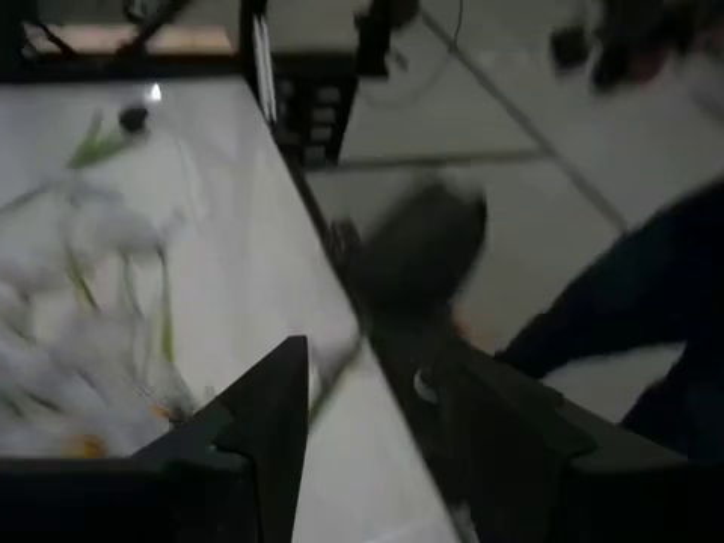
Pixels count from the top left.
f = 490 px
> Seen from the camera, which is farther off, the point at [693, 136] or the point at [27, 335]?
The point at [693, 136], I'd say.
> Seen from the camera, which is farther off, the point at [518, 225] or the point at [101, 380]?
The point at [518, 225], I'd say.
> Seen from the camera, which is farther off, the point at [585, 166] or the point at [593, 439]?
The point at [585, 166], I'd say.
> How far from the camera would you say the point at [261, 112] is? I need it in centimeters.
79.0 cm from the camera.
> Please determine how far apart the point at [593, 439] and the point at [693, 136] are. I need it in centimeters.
That's roughly 367.5 cm.
